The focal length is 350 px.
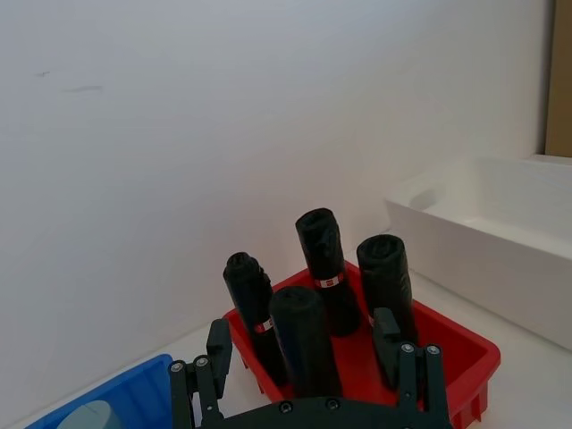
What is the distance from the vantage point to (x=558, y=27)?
72.1 centimetres

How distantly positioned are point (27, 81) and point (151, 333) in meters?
0.34

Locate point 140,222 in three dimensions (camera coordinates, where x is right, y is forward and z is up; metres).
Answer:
(-0.188, 0.450, -0.017)

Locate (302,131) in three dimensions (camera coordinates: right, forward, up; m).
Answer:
(0.022, 0.527, 0.116)

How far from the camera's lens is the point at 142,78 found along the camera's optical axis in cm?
41.1

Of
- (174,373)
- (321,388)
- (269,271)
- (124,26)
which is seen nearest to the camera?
(174,373)

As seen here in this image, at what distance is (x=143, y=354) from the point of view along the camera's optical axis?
0.49 metres

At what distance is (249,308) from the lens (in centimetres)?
34.7

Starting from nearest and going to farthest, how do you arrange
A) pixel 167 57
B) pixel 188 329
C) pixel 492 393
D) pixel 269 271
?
1. pixel 492 393
2. pixel 167 57
3. pixel 188 329
4. pixel 269 271

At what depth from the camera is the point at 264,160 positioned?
509 mm

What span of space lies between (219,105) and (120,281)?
264 mm

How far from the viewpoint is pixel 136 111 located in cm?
41.7

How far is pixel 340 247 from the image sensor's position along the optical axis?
0.40 meters

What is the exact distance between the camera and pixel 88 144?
401 millimetres

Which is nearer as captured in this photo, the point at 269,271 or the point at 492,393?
the point at 492,393

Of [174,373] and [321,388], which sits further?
[321,388]

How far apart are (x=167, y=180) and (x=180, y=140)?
54 millimetres

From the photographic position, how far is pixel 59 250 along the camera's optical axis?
413mm

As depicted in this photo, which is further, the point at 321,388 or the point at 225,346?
the point at 321,388

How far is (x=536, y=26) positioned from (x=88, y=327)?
978 mm

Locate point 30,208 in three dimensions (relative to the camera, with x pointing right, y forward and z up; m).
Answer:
(-0.288, 0.390, 0.001)

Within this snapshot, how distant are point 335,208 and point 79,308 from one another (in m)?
0.40

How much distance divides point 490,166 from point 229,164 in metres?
0.40
